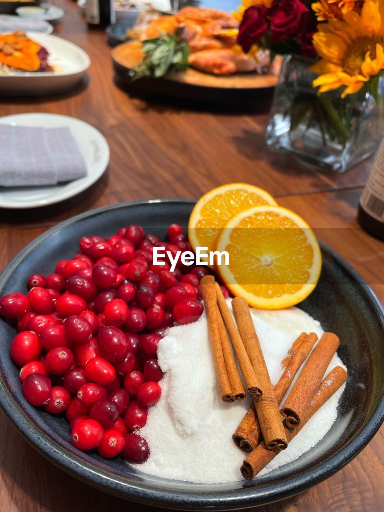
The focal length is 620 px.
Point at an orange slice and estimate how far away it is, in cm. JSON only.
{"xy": [269, 257], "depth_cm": 43.8}
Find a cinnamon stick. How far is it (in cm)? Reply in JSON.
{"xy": [263, 378], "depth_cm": 34.8}
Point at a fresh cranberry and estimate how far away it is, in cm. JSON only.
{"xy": [25, 348], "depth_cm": 35.0}
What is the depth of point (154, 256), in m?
0.43
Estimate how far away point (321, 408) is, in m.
0.36
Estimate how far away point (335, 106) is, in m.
0.58
